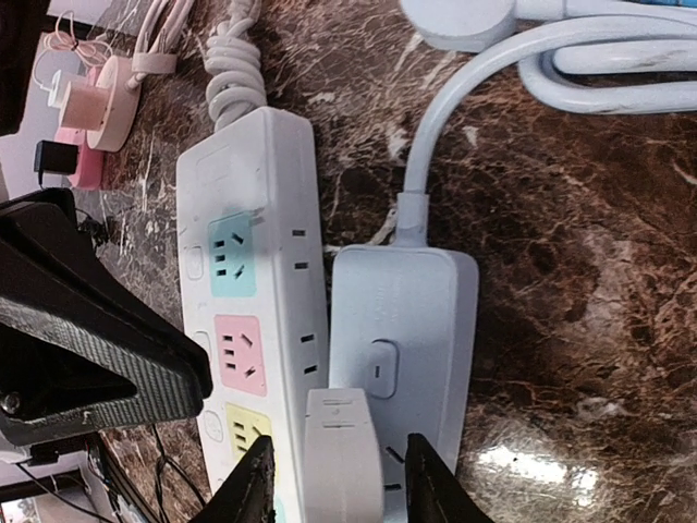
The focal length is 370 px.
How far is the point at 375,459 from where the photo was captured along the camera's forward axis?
80 millimetres

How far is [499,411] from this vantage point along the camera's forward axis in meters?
0.115

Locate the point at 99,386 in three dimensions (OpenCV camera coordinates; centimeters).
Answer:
(-6.6, 3.4, 8.5)

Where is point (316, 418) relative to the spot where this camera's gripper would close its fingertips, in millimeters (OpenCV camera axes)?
(-6, -9, 3)

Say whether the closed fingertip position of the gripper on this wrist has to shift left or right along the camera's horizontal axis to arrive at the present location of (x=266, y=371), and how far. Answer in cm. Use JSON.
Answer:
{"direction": "left", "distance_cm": 2.9}

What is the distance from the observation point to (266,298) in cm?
14.0

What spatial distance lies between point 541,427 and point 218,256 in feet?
0.479

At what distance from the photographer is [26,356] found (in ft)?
0.263

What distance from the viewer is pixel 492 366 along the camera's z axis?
0.117 metres

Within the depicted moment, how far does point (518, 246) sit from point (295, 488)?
0.129m

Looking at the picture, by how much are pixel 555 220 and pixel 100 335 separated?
0.421ft

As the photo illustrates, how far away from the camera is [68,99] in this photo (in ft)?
0.841

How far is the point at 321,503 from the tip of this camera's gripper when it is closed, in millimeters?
22

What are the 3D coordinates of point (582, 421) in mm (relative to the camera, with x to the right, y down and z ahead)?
(79, 52, 96)

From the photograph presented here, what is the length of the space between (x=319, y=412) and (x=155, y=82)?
12.41 inches

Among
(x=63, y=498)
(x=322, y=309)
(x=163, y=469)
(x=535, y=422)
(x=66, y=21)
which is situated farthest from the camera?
(x=63, y=498)

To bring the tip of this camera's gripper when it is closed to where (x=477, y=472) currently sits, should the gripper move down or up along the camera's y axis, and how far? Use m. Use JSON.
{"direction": "down", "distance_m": 0.027}

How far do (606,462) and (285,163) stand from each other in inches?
6.36

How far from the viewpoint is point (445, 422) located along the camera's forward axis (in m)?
0.101

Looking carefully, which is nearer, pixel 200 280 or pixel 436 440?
pixel 436 440

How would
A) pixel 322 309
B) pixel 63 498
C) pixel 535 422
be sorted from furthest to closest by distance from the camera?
pixel 63 498
pixel 322 309
pixel 535 422

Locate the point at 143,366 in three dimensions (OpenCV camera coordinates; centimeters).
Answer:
(-4.3, 2.3, 7.3)

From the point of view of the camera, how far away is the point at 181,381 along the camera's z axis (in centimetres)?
7.5

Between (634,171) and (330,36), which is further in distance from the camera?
(330,36)

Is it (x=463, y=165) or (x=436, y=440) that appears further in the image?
(x=463, y=165)

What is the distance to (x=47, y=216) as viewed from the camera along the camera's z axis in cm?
8.9

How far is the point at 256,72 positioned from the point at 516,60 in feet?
0.433
